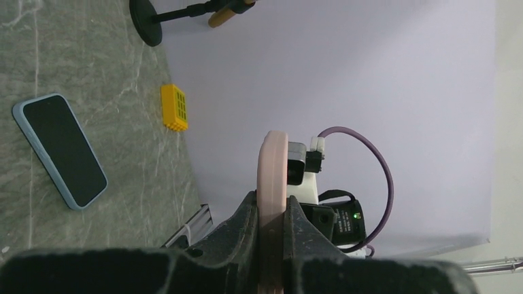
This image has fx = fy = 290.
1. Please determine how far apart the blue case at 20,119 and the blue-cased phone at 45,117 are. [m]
0.028
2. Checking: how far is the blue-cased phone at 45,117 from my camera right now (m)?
0.361
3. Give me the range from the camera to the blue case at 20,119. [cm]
33.4
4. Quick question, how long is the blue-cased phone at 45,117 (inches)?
5.9
